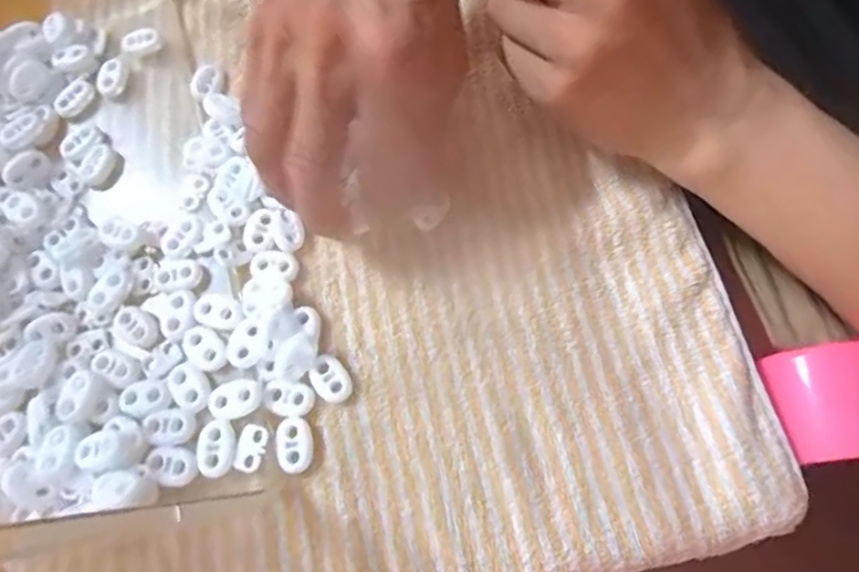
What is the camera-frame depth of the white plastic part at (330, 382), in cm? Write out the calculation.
Opposite edges: (317, 358), (349, 397)
Physical size across the view ~ 2.2 cm
Apparent size = sqrt((349 - 317)**2 + (397 - 358)**2) = 50 px
Focal length ~ 620 px
Depth = focal length * physical size / apparent size = 620 * 2.2 / 50 = 27.3 cm
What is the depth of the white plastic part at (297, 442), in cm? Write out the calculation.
Opposite edges: (294, 416), (294, 474)
Physical size across the view ~ 2.5 cm
Apparent size = 474 - 416 = 58 px
Depth = focal length * physical size / apparent size = 620 * 2.5 / 58 = 26.7 cm
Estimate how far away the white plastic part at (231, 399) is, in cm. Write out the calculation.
Opposite edges: (208, 399), (262, 399)
Physical size across the view ~ 2.3 cm
Apparent size = 262 - 208 = 54 px
Depth = focal length * physical size / apparent size = 620 * 2.3 / 54 = 26.4 cm
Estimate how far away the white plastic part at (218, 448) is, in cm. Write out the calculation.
Opposite edges: (218, 419), (213, 478)
Physical size across the view ~ 2.5 cm
Apparent size = sqrt((218 - 213)**2 + (478 - 419)**2) = 59 px
Depth = focal length * physical size / apparent size = 620 * 2.5 / 59 = 26.3 cm
